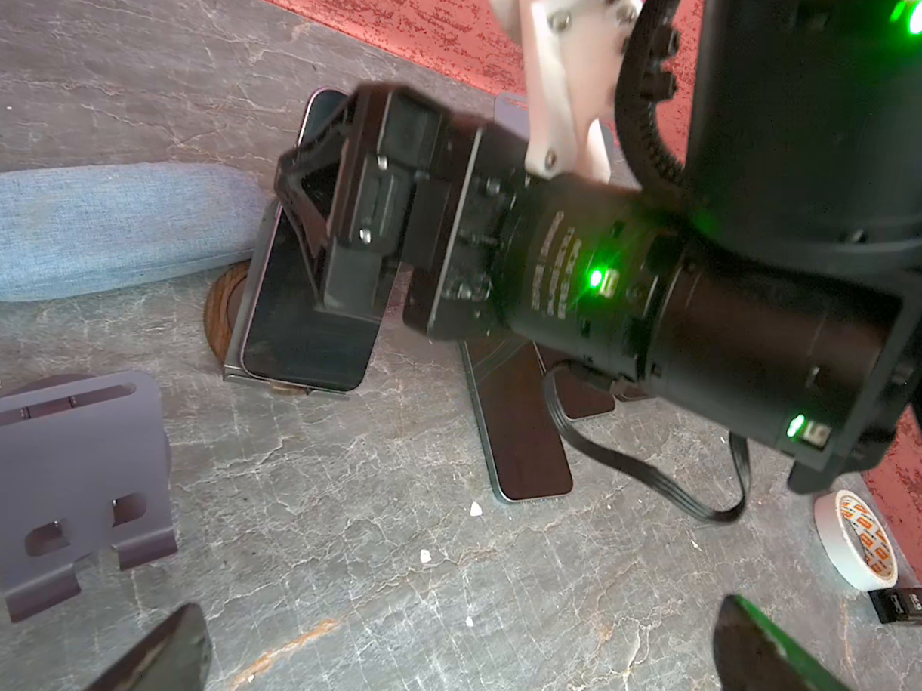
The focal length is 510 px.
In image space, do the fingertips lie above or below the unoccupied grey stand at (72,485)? Below.
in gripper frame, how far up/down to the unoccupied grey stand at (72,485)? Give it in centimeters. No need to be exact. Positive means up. -5
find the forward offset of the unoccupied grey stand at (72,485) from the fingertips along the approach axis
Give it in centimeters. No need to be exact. 9
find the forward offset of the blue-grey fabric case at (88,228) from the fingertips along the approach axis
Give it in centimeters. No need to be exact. 21
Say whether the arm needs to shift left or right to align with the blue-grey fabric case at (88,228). left
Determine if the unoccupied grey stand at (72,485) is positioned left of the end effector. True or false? True.
